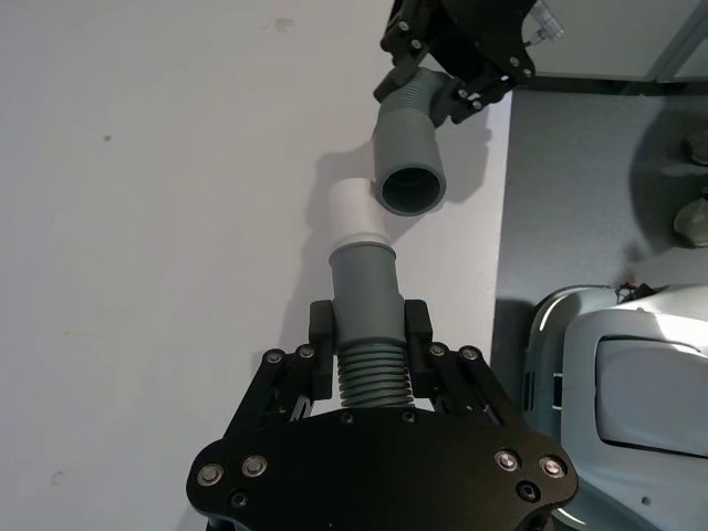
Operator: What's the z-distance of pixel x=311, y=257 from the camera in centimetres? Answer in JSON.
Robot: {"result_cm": 31.1}
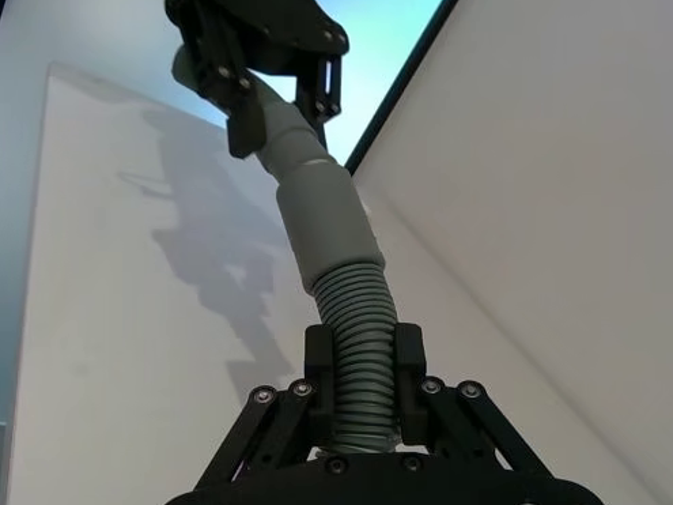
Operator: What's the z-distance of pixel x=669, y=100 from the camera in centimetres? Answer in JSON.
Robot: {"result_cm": 64.6}
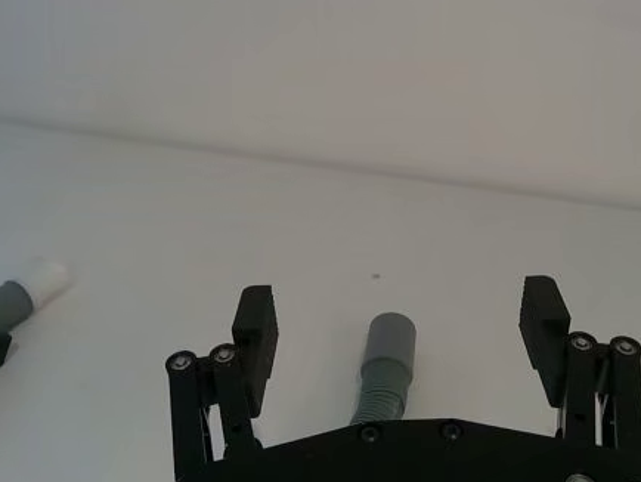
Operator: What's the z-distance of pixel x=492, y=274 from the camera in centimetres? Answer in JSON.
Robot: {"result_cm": 41.3}
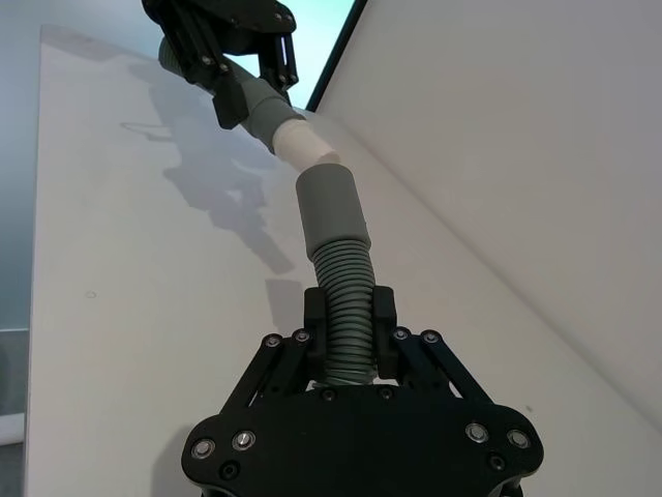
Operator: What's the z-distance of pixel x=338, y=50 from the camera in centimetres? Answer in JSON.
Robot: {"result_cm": 102.9}
